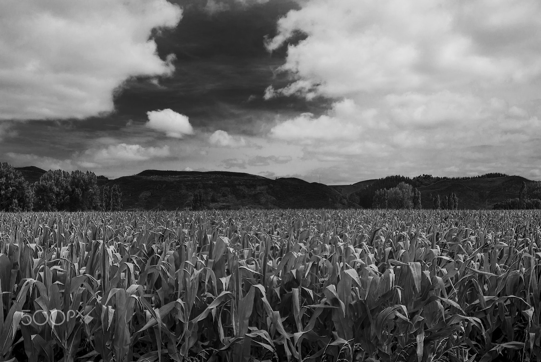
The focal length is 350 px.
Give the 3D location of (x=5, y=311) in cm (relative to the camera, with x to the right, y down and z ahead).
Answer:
(-249, 123, 326)

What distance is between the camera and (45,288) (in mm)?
2795

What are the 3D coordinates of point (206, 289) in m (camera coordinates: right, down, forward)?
(-0.56, 0.95, 3.03)

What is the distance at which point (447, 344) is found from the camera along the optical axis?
3086mm

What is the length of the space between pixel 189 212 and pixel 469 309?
1576 centimetres

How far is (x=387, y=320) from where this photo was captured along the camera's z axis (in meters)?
2.76

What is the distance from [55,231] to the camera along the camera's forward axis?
700 cm

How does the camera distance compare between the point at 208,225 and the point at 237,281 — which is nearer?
the point at 237,281

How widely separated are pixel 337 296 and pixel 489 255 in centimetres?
408

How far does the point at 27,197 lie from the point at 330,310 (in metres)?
85.5

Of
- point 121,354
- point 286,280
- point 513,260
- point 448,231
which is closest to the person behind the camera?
point 121,354

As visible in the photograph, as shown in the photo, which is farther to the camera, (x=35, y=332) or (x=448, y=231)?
(x=448, y=231)

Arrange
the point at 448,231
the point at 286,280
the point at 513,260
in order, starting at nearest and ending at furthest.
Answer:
the point at 286,280
the point at 513,260
the point at 448,231

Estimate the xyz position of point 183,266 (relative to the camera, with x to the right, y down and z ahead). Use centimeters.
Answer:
(-83, 82, 331)

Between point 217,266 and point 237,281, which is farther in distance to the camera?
point 217,266

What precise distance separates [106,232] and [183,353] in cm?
509

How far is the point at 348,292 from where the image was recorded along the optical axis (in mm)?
2770

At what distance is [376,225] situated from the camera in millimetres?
9688

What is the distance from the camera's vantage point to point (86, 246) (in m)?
5.02

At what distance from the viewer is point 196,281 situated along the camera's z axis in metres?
2.72

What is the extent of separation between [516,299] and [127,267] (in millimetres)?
3764

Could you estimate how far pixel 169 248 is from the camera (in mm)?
4719

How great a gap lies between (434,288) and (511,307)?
42.7 inches
